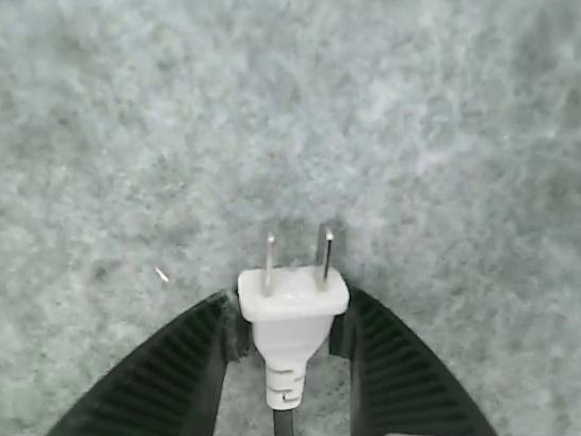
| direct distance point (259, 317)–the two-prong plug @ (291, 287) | 1.0 centimetres. |
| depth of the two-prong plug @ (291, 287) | 11.5 centimetres. |
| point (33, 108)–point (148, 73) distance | 2.8 centimetres. |
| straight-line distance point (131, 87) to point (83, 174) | 2.5 centimetres. |
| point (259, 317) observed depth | 11.3 centimetres. |
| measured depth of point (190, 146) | 11.9 centimetres. |
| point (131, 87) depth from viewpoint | 11.2 centimetres. |
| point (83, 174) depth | 11.9 centimetres. |
